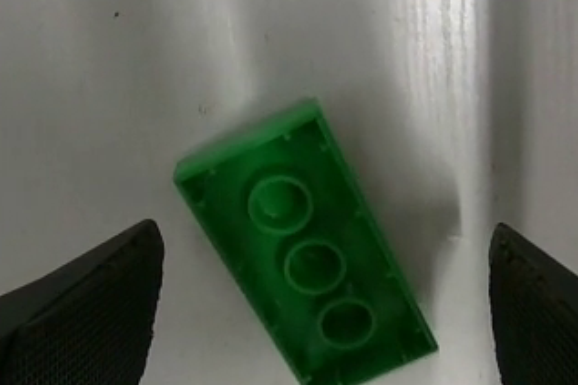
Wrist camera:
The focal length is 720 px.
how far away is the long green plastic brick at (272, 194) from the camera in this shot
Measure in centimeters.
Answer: approximately 15 cm
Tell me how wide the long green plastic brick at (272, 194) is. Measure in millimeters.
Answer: approximately 32 mm
